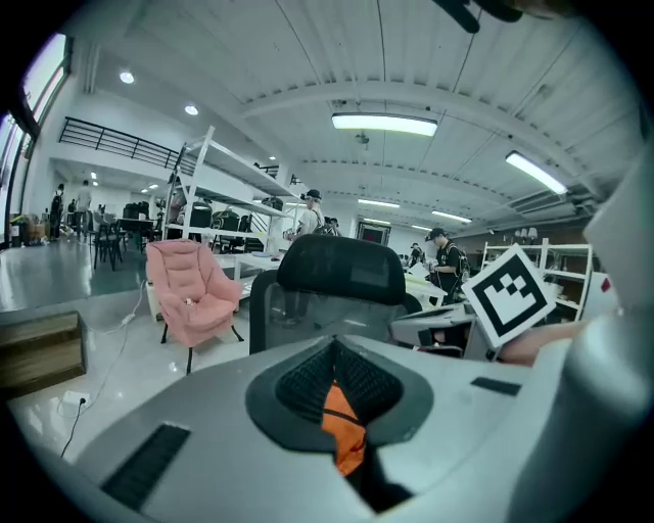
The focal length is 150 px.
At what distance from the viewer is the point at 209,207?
1.362m

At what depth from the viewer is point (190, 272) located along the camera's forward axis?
1.125m

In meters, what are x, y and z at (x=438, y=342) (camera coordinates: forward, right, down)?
(0.147, 0.129, 0.096)

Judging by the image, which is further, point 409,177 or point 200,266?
point 409,177

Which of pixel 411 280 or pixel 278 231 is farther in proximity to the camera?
pixel 278 231

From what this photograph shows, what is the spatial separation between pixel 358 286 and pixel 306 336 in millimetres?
215

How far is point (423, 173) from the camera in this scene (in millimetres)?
2621

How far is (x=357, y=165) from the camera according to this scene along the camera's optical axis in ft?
9.797

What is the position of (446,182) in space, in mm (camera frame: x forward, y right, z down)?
(2524, 2406, -1613)

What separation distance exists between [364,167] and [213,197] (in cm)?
285.1

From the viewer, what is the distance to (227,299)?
3.854ft

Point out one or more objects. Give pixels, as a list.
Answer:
- bag [341,434]

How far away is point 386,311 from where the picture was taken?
0.427m

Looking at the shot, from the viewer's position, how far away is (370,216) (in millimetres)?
4608

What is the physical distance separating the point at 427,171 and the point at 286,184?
2.921 meters

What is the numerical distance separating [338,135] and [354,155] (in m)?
0.634

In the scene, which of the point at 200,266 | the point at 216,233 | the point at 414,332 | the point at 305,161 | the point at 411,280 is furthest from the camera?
the point at 305,161

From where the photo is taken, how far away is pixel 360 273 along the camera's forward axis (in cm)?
42.5
